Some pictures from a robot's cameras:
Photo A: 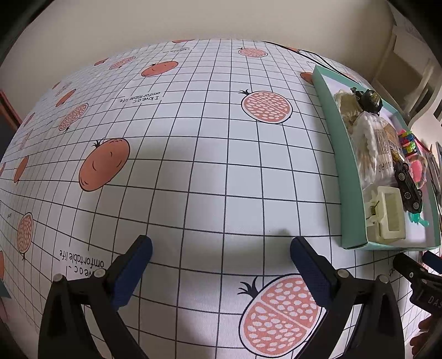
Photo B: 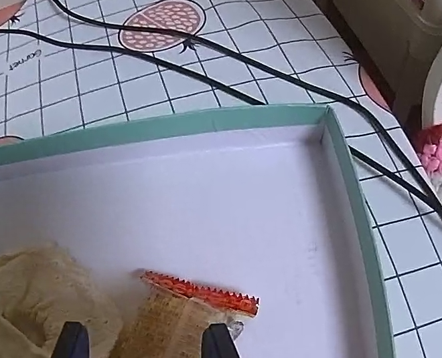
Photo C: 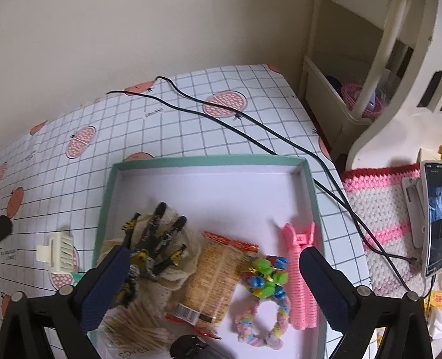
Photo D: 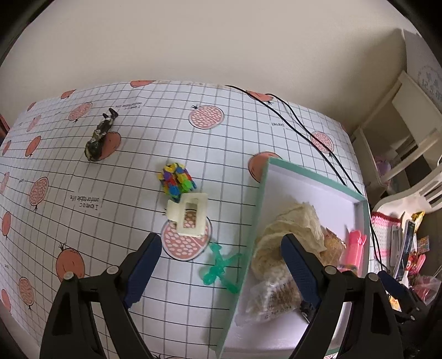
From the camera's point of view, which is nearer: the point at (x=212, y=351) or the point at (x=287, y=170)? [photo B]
The point at (x=212, y=351).

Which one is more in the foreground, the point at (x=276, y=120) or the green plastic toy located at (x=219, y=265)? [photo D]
The green plastic toy located at (x=219, y=265).

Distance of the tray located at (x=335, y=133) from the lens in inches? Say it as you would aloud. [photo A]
Six inches.

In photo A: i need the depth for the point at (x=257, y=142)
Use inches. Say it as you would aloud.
Six inches.

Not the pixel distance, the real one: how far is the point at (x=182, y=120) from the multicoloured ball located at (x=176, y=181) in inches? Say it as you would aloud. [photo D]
Six inches.

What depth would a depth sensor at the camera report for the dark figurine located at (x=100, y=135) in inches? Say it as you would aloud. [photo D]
Nine inches.

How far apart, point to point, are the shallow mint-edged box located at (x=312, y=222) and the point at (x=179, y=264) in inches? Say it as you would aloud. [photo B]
Three inches.

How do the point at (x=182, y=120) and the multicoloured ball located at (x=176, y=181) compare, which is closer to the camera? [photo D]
The multicoloured ball located at (x=176, y=181).

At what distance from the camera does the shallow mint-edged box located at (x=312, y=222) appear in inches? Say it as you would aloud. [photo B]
Eight inches.

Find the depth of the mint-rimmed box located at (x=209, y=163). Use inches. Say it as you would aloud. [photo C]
Nine inches.

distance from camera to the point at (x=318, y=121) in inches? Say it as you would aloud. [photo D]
Fourteen inches.

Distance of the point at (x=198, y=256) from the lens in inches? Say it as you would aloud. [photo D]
Eight inches.

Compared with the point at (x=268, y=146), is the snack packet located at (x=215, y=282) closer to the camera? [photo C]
Yes.

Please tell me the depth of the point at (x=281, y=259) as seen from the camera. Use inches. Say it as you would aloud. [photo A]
Four inches.

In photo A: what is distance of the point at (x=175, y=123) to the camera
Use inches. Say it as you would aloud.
Seven inches.

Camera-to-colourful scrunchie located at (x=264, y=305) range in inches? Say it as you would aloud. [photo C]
Seven inches.

